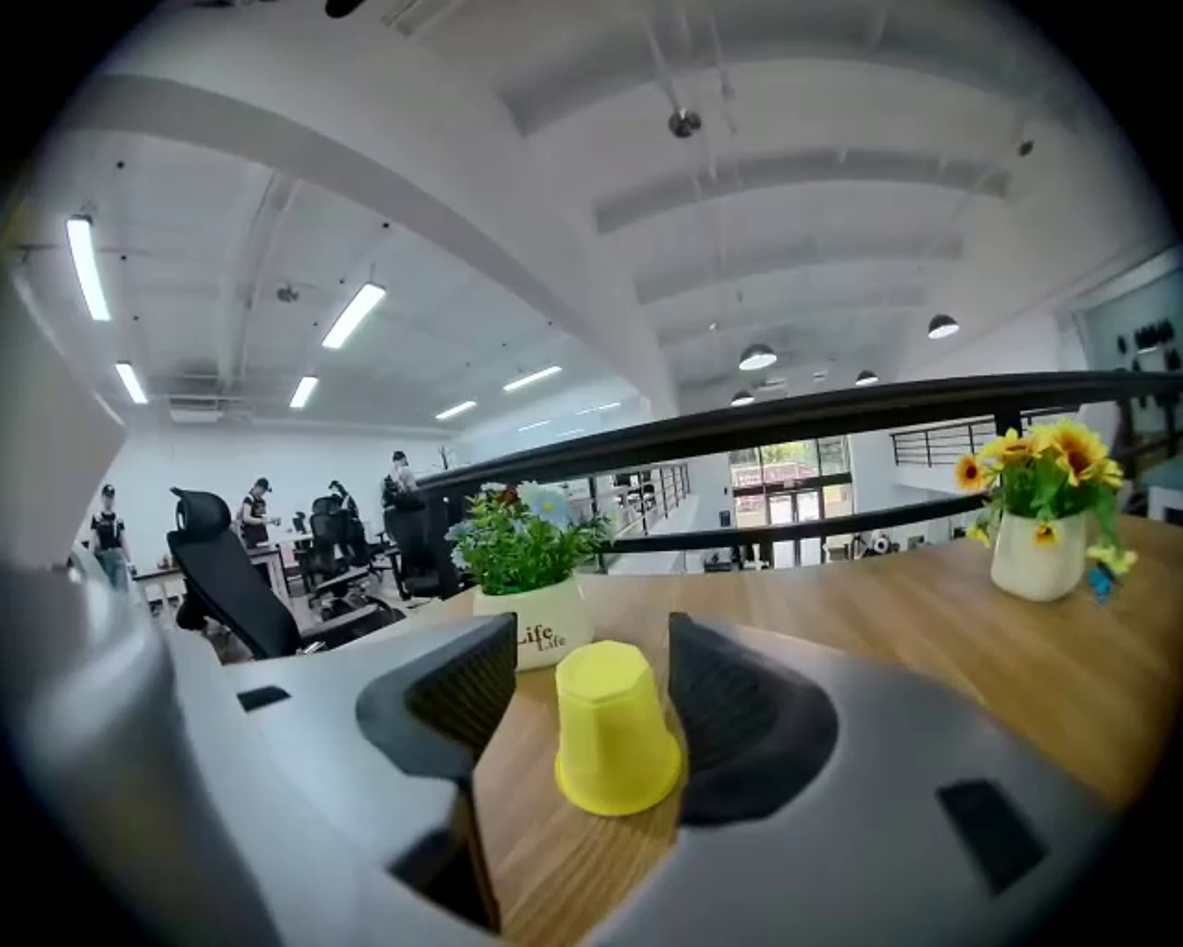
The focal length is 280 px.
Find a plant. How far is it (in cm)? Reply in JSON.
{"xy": [524, 541], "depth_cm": 25.4}
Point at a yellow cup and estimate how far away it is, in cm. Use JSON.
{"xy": [610, 692], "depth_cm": 10.9}
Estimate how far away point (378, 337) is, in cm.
321.4
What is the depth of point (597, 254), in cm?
250.8
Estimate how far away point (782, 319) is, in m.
4.004
